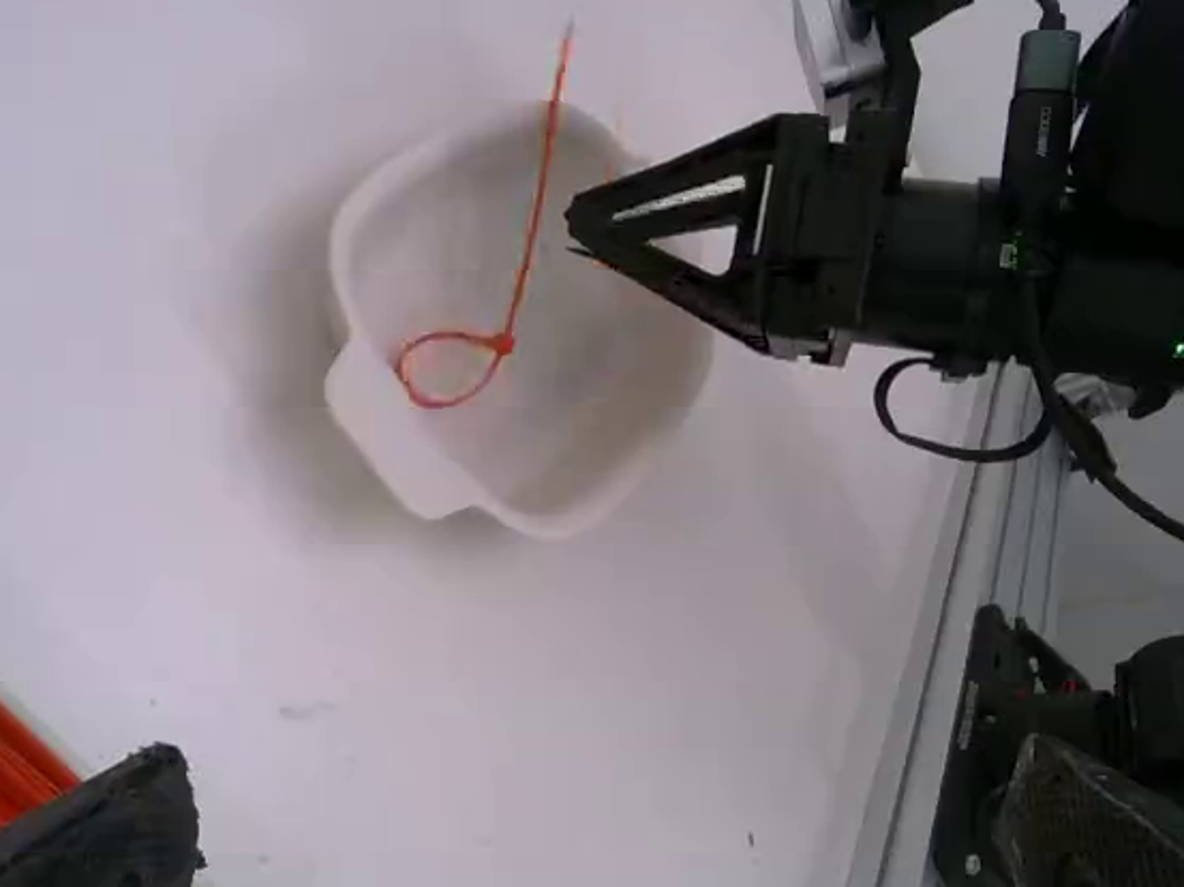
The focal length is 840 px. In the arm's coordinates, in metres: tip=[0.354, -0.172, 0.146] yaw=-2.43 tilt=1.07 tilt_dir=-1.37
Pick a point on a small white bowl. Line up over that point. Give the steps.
Small white bowl: pixel (602, 421)
Spot straight below the gripper: (144, 824)
Gap right in the picture ≈ 0.155 m
Gap up in the picture ≈ 0.170 m
Picture right, in the arm's axes = (cos(yaw), sin(yaw)) = (cos(-2.43), sin(-2.43)) = (-0.757, -0.653)
Picture up, in the arm's axes = (-sin(yaw), cos(yaw)) = (0.653, -0.757)
Move = gap right × picture right + gap up × picture up = 0.155 × (-0.757, -0.653) + 0.170 × (0.653, -0.757) = (-0.006, -0.230) m
New position = tip + move = (0.354, -0.172) + (-0.006, -0.230) = (0.348, -0.402) m
Length of the move = √((-0.006)² + (-0.230)²) = 0.230 m
Lined up before the move (within 0.02 m)? 0.230 ≥ 0.02, so no
